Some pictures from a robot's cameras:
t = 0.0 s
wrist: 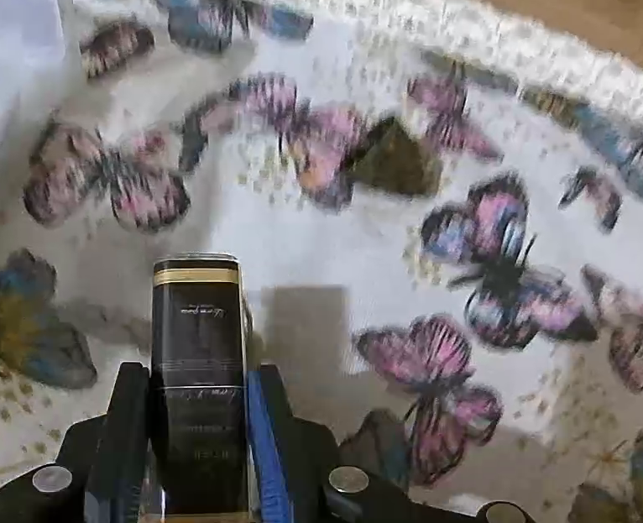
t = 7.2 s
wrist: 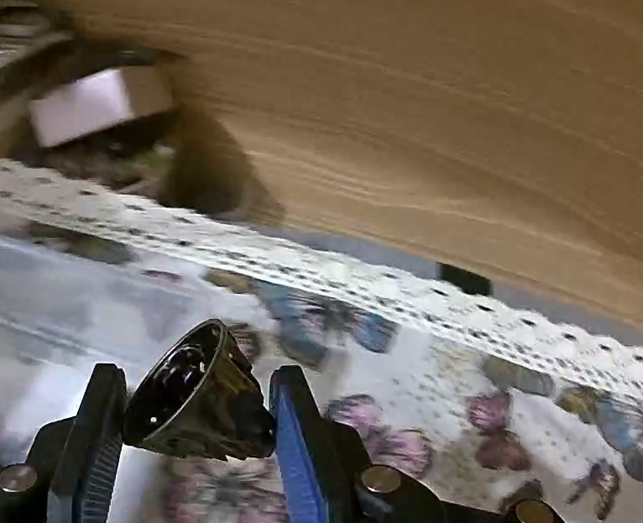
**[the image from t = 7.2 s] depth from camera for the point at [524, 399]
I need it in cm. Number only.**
29.8

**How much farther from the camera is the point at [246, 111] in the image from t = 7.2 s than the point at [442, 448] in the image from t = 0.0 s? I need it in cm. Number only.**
20.3

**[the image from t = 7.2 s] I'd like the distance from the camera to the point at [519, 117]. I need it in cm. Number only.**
31.5

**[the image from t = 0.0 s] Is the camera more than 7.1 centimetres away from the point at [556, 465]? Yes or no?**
yes

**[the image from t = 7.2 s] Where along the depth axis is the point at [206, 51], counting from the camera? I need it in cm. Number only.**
32.9

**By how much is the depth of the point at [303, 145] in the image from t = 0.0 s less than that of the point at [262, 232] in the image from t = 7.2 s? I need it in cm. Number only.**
10.4

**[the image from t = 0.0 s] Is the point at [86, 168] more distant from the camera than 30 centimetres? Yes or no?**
no

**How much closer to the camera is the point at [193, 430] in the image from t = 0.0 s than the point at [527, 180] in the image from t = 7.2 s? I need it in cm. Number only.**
23.5

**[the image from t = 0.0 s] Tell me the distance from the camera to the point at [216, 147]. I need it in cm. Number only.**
19.9

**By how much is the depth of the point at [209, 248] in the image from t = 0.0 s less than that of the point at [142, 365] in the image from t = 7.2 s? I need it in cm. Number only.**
8.5

